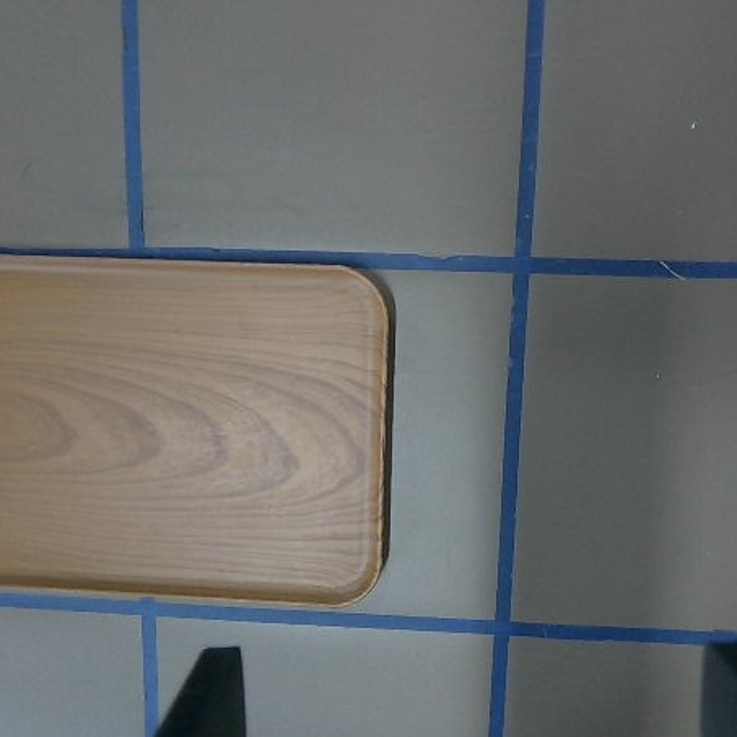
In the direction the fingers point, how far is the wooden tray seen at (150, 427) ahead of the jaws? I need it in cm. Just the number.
33.4
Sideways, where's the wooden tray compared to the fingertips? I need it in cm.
left 18.2
